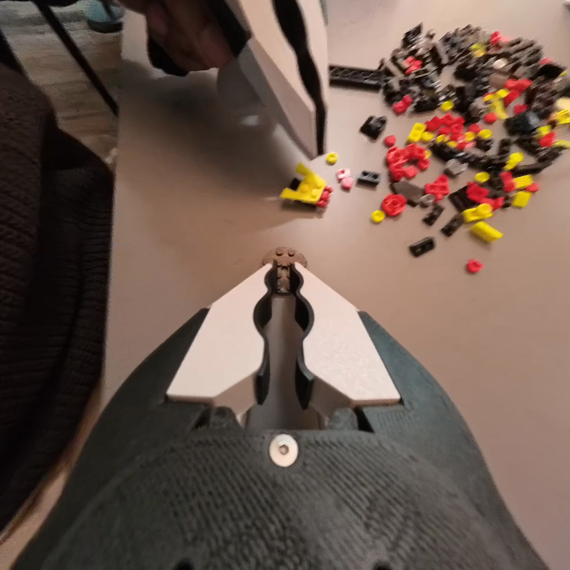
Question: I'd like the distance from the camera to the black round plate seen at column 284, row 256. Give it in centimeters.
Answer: 16.1 cm

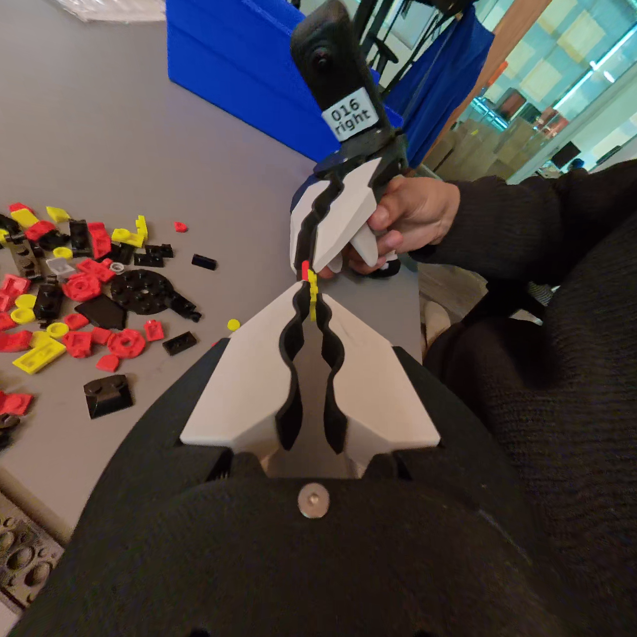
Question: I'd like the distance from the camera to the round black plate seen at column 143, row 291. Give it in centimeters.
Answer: 16.3 cm

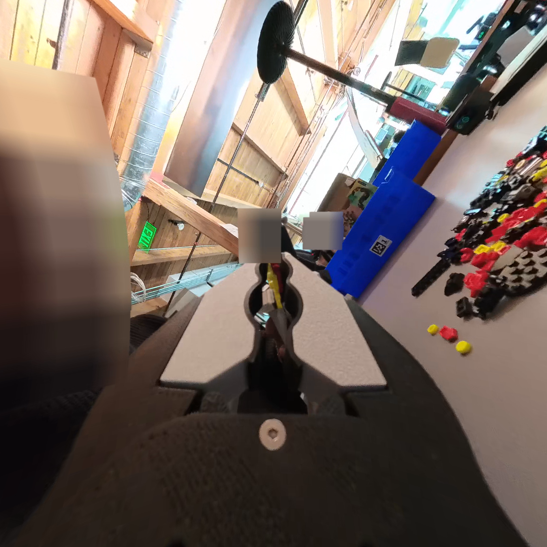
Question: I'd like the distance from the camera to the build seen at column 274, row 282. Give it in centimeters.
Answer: 14.2 cm

